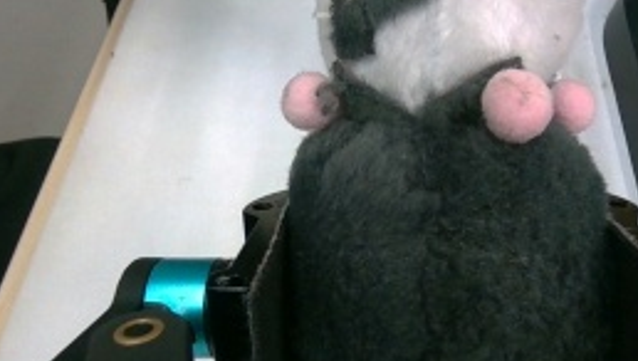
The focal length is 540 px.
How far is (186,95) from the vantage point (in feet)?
1.023

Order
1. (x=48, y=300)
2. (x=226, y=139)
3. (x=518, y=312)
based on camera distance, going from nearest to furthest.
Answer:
1. (x=518, y=312)
2. (x=48, y=300)
3. (x=226, y=139)

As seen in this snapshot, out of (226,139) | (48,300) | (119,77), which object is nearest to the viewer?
(48,300)

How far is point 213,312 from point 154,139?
247 millimetres

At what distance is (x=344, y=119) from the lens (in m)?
0.076

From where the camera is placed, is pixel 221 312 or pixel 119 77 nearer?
pixel 221 312

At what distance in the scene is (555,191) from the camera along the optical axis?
0.063 m

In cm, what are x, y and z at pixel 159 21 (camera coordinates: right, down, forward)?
(-9.5, -9.6, 34.4)

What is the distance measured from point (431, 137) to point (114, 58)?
298 mm

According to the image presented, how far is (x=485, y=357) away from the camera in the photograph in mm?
60

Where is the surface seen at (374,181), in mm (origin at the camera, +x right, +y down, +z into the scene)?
(7, 0, 67)

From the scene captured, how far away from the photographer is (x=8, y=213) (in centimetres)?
42.9

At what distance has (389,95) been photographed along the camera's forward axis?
0.072 meters

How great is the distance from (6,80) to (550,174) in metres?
1.324

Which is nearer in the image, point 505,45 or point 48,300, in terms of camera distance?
point 505,45

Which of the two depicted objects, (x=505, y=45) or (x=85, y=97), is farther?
(x=85, y=97)

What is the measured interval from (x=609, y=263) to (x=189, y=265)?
56 mm

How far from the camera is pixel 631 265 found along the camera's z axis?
0.213 feet

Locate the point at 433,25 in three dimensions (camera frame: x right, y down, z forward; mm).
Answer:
(15, -20, 68)

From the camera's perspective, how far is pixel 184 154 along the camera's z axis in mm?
291

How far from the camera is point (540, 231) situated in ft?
0.200

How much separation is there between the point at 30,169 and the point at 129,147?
8.22 inches

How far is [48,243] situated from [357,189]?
9.39 inches
